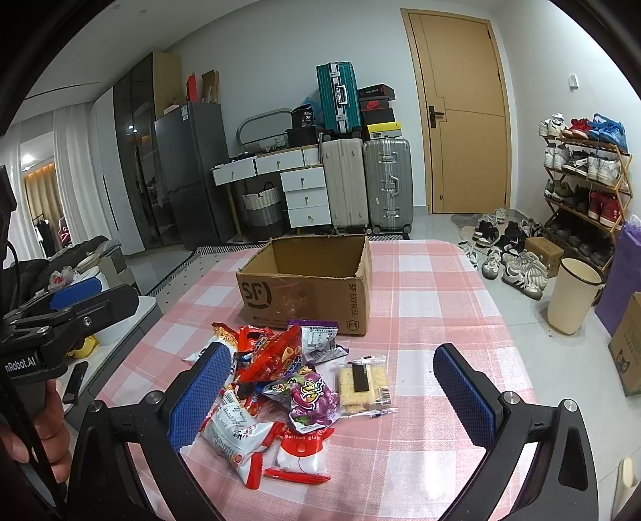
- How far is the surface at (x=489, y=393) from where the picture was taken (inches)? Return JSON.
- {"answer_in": 2.5}
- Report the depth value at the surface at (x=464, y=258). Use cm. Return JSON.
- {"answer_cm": 52.9}
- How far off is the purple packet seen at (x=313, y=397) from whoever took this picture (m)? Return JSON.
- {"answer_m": 0.238}
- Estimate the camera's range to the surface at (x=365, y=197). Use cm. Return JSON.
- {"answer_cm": 182.8}
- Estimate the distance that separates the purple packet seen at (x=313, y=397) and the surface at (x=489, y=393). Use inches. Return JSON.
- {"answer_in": 8.2}
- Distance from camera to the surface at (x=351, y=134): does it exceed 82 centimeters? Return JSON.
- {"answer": true}
